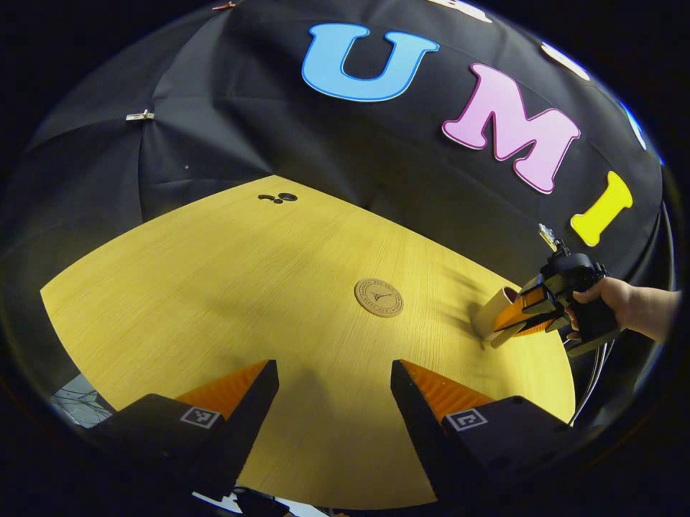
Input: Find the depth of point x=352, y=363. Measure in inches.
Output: 10.2
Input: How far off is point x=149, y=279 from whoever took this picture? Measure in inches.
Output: 9.4
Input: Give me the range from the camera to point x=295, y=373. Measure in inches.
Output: 8.8
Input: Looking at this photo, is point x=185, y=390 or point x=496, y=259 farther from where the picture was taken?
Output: point x=496, y=259
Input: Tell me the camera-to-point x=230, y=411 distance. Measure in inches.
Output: 3.0
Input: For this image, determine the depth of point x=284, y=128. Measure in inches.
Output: 21.6
